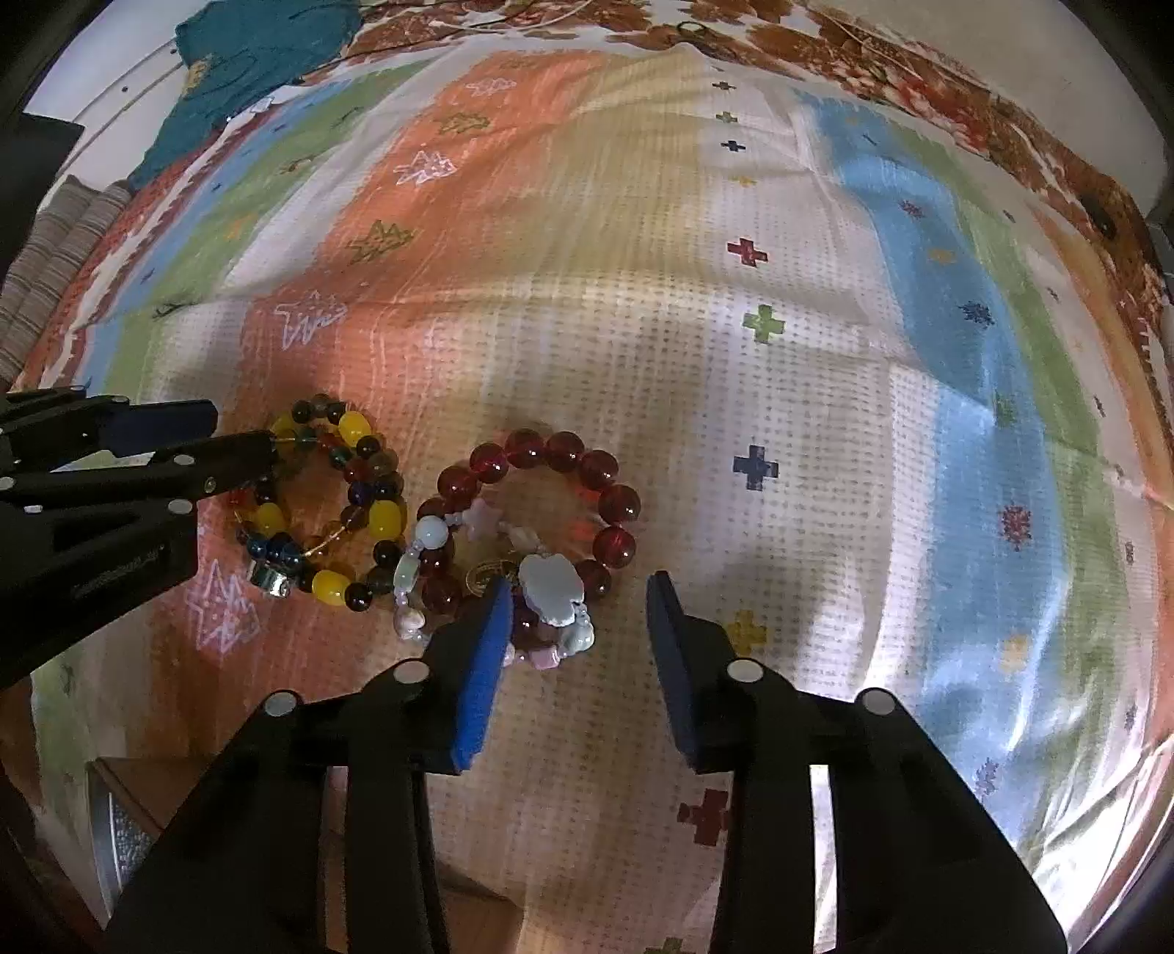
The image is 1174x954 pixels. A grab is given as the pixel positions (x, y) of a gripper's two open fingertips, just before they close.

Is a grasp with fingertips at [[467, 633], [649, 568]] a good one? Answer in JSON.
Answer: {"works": true}

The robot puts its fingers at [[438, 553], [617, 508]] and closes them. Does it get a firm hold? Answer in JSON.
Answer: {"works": false, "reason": "misses"}

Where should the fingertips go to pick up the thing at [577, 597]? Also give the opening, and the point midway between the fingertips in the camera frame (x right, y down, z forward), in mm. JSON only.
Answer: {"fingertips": [[495, 621], [619, 587]], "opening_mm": 39, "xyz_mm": [-9, 37, 132]}

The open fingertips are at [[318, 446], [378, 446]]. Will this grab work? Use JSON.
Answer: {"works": false, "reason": "misses"}

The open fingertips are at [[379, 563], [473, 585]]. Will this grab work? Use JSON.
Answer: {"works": true}

